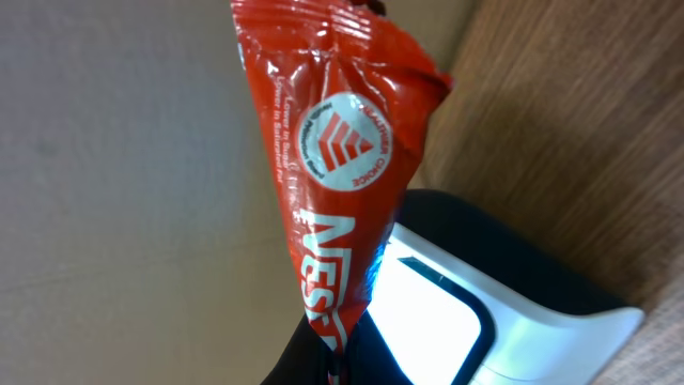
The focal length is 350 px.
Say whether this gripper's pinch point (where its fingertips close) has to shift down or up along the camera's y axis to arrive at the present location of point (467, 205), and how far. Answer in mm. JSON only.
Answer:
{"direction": "up", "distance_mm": 27}

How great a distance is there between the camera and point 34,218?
0.155m

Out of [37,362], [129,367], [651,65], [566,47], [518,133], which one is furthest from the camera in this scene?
[129,367]

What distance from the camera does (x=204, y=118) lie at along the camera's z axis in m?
0.164

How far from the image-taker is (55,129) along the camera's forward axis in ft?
0.449

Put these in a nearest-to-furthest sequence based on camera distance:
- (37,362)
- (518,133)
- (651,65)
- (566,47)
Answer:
(651,65) < (566,47) < (518,133) < (37,362)

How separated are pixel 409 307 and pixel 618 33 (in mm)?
146

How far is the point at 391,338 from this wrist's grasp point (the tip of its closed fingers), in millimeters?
94

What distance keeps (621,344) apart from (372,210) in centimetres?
16.0

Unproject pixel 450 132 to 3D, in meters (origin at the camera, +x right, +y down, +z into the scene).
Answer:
(0.072, -0.038, 0.223)

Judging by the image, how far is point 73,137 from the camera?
142 mm

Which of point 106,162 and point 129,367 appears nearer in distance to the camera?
point 106,162

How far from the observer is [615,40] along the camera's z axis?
0.143m

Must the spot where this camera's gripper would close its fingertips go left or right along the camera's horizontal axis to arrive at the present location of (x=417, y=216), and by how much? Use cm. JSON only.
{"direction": "right", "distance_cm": 3.7}

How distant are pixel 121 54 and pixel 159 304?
162 millimetres

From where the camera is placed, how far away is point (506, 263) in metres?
0.141

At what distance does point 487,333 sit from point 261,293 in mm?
186

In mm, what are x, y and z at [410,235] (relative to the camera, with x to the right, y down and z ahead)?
(31, 19, 148)

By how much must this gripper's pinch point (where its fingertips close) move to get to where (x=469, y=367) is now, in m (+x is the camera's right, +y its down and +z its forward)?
(0.055, 0.039, 0.050)

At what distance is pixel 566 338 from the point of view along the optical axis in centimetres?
12.4

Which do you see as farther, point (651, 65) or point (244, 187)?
point (244, 187)

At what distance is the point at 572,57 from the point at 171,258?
0.776 ft

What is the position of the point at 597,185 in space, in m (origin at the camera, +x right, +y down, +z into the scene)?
(0.116, -0.003, 0.154)

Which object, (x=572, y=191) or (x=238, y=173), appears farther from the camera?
(x=238, y=173)

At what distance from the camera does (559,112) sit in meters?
0.165

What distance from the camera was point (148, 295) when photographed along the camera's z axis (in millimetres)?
217

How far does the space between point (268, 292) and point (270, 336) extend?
0.240 ft
